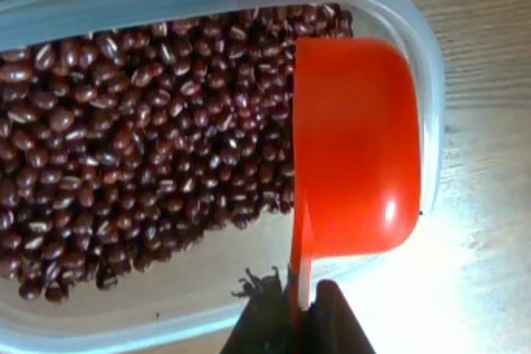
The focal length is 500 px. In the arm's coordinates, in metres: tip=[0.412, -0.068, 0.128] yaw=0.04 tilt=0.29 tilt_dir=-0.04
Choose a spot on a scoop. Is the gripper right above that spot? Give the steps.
Scoop: pixel (358, 135)
Where the gripper would land: (230, 103)
Gap right in the image ~ 0.018 m
Gap up in the image ~ 0.021 m (measured in the arm's xy plane; from this camera angle, the point appears below the landing spot)
Image right, in the arm's axes = (cos(yaw), sin(yaw)) = (cos(0.04), sin(0.04)) = (0.999, 0.040)
Image up, in the arm's axes = (-sin(yaw), cos(yaw)) = (-0.040, 0.999)
Move = gap right * image right + gap up * image up = 0.018 * (0.999, 0.040) + 0.021 * (-0.040, 0.999) = (0.017, 0.022) m
Goal = tip + move = (0.412, -0.068) + (0.017, 0.022) = (0.429, -0.046) m
Length of the move = sqrt(0.017**2 + 0.022**2) = 0.028 m
Lined up (within 0.02 m)? 0.028 >= 0.02, so no
